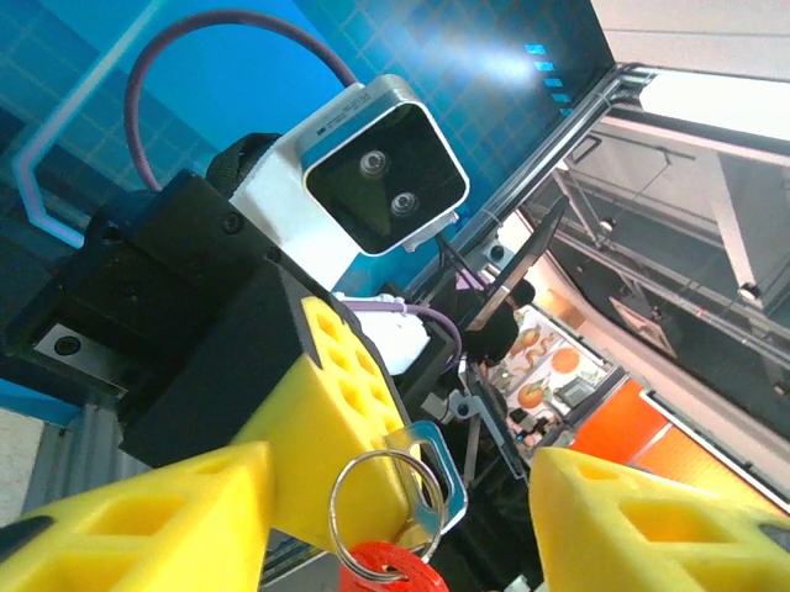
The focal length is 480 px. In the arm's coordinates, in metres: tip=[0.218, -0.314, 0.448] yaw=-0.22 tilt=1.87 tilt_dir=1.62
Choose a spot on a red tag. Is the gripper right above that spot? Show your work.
Red tag: pixel (377, 555)
Going straight down, the gripper lands at: (375, 500)
Gap right in the picture ≈ 0.007 m
Gap up in the picture ≈ -0.002 m
Picture right, in the arm's axes = (cos(yaw), sin(yaw)) = (cos(-0.22), sin(-0.22)) = (0.976, -0.218)
Picture up, in the arm's axes = (-sin(yaw), cos(yaw)) = (0.218, 0.976)
Move = gap right * picture right + gap up * picture up = 0.007 * (0.976, -0.218) + (-0.002) * (0.218, 0.976) = (0.006, -0.003) m
Target = tip + move = (0.218, -0.314) + (0.006, -0.003) = (0.224, -0.317) m
Length of the move = sqrt(0.006^2 + (-0.003)^2) = 0.007 m
Lined up (within 0.02 m)? 0.007 < 0.02, so yes
